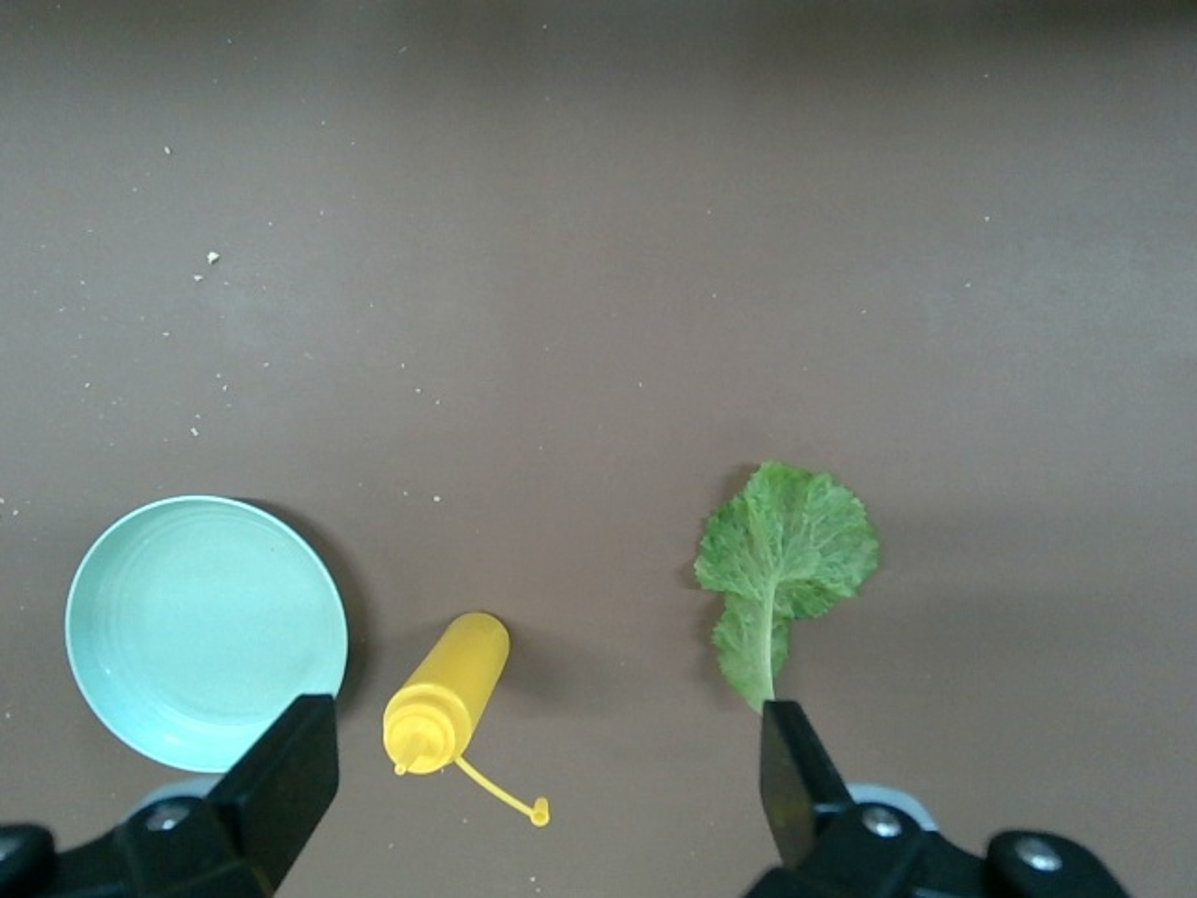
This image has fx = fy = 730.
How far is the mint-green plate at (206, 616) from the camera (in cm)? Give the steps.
Physical span ≈ 19.5 cm
Opposite edges: (88, 703), (311, 548)
Apparent span = √((311 − 88)² + (703 − 548)²) = 272 px
Depth = focal length × physical span / apparent span = 730 × 19.5 / 272 = 52.3 cm
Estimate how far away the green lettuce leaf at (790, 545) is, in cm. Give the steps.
Physical span ≈ 14.1 cm
Opposite edges: (714, 642), (841, 482)
Apparent span = √((841 − 714)² + (642 − 482)²) = 204 px
Depth = focal length × physical span / apparent span = 730 × 14.1 / 204 = 50.5 cm
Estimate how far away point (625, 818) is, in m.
0.53
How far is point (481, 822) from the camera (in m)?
0.54
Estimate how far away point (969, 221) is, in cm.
48.7
